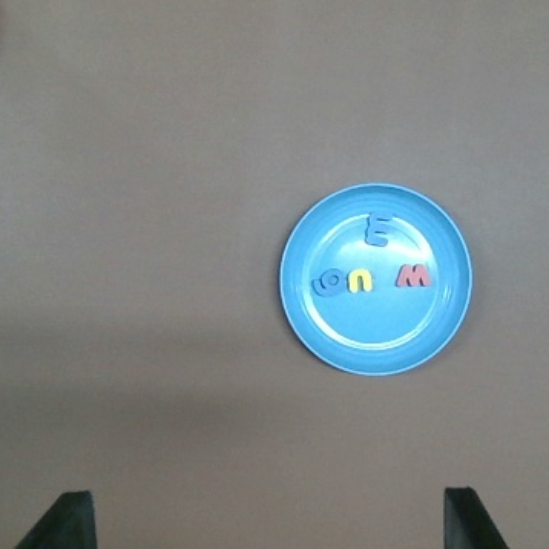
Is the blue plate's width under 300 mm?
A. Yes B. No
A
